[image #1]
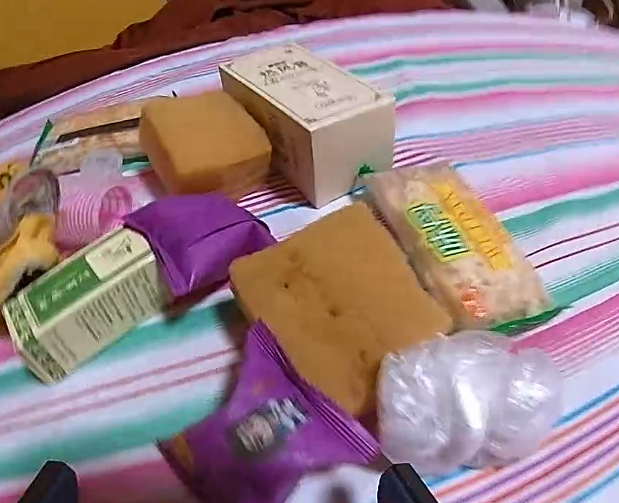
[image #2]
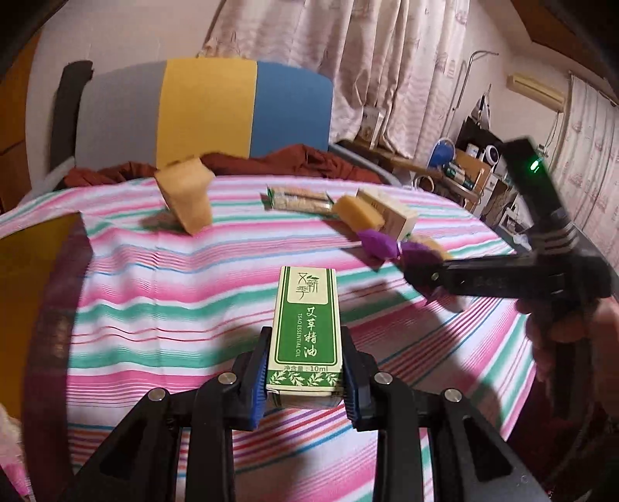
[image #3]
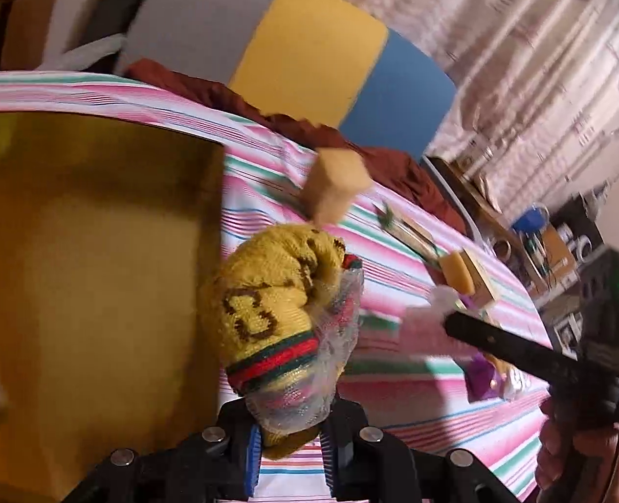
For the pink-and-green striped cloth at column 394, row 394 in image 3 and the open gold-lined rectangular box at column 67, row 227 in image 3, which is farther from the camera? The pink-and-green striped cloth.
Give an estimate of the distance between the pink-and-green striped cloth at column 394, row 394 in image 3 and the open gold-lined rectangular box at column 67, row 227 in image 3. About 11.5 in.
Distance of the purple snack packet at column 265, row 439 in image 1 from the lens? About 4.7 in.
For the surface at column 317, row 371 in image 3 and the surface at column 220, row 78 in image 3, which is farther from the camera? The surface at column 220, row 78 in image 3.
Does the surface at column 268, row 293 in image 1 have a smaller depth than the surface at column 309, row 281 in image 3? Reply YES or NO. NO.
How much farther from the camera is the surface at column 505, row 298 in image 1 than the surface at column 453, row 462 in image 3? 4.5 in.
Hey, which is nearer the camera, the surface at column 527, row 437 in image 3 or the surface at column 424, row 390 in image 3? The surface at column 424, row 390 in image 3.
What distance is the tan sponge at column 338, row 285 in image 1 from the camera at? About 6.4 in.
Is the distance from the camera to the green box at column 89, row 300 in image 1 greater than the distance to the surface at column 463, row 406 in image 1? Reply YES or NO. YES.
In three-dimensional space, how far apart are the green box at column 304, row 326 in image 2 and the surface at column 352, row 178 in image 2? About 28.3 in.
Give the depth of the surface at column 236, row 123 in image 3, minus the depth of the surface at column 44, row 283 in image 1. 9.1 in.
